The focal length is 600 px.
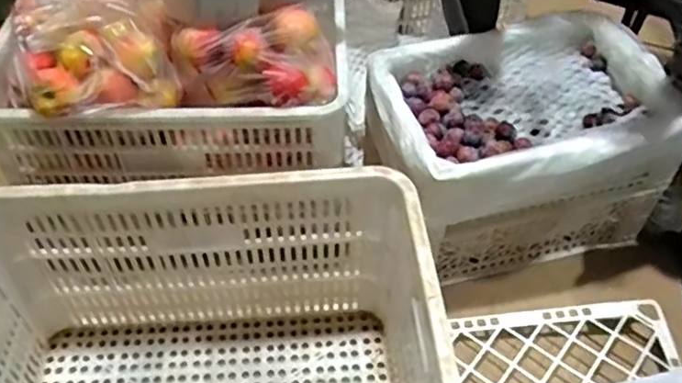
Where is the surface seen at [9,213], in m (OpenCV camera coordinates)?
(-0.440, 0.029, 0.784)

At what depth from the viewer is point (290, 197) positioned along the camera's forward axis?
824 mm

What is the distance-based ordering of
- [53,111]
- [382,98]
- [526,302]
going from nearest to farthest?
[53,111] → [382,98] → [526,302]

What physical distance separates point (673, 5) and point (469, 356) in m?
0.666

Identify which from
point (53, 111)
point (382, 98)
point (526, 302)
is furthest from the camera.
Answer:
point (526, 302)

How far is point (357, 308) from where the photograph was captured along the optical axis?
3.469 ft

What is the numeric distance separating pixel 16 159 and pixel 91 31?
0.900ft

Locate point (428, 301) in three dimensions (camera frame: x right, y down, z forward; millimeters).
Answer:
(96, 123, 680)

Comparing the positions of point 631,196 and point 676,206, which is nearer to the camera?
point 631,196

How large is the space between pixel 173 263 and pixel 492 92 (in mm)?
615

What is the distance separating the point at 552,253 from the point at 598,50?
379 mm

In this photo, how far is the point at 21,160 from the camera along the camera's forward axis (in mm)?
979

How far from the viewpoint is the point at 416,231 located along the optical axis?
74.8 cm

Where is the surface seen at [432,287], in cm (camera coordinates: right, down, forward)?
(10.3, 10.8, 69.1)

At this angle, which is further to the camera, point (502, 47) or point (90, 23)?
point (502, 47)

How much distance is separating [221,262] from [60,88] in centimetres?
34.3

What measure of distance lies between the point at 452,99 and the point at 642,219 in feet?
1.416

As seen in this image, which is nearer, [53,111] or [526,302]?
[53,111]

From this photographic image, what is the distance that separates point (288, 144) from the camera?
96.5 centimetres

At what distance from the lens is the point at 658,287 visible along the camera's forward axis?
3.627 feet

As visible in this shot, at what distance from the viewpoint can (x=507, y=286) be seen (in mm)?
1136

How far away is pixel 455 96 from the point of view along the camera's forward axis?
41.36 inches

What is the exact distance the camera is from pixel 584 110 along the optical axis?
3.494 ft
